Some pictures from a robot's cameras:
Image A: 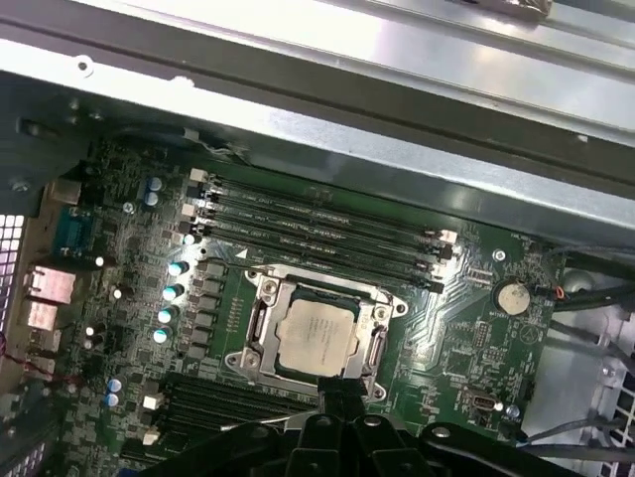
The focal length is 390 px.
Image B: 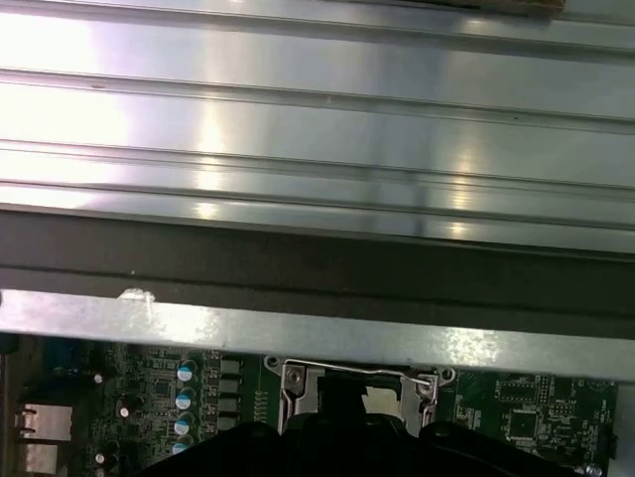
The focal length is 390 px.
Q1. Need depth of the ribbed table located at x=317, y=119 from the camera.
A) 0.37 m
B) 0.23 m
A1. B) 0.23 m

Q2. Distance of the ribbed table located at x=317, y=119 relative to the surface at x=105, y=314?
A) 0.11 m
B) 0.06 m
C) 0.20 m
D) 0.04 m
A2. C) 0.20 m

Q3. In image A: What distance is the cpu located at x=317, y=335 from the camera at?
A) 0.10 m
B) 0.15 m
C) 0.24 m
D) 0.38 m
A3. C) 0.24 m

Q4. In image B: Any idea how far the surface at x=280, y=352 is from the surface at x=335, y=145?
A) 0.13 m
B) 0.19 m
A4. B) 0.19 m

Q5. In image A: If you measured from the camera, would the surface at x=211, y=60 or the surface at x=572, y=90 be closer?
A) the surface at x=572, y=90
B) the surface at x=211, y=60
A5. B) the surface at x=211, y=60

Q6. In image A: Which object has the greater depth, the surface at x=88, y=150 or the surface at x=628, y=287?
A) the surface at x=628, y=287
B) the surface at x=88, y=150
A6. A) the surface at x=628, y=287

